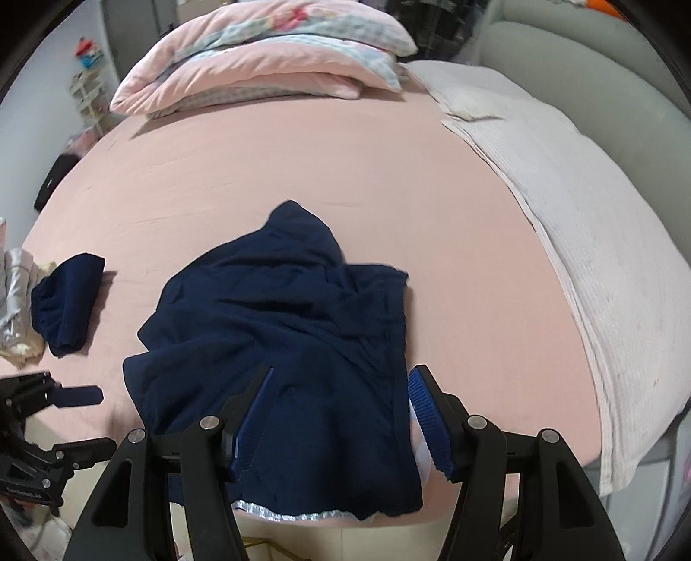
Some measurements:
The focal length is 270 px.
Depth reading at the spot at (279, 512)? I need it in inches.
6.6
Depth reading at the spot at (143, 440)? I need it in inches.
2.4
Depth reading at the spot at (361, 237)? I need it in inches.
12.5
Depth reading at the spot at (496, 149)? I need it in inches.
16.4
Depth reading at the spot at (445, 274)? I need it in inches.
11.4
Depth reading at the spot at (295, 430)? I need it in inches.
7.7
